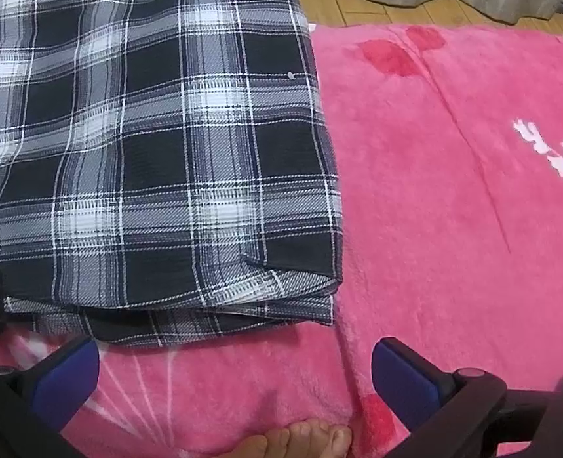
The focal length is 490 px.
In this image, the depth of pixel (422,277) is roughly 226 millimeters.
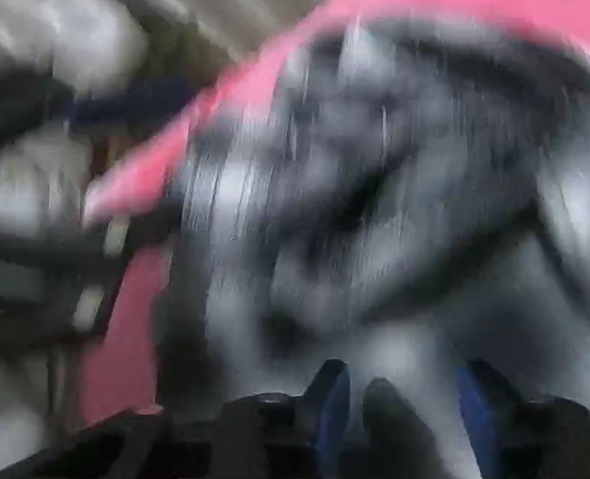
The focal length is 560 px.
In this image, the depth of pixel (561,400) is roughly 91 millimeters.
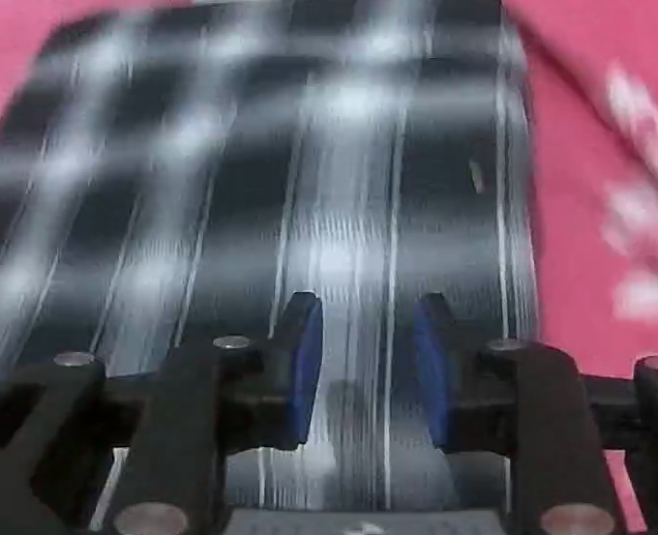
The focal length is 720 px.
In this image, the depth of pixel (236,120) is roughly 260 millimeters.
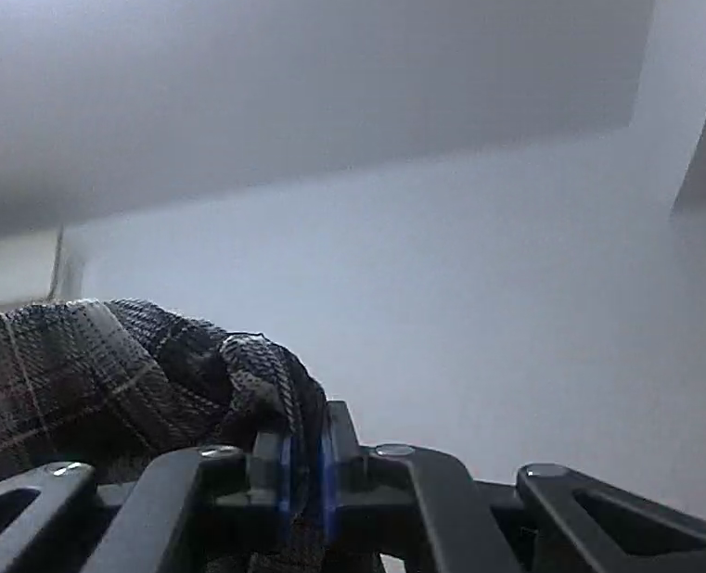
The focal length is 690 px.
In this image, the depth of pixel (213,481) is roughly 95 millimeters.
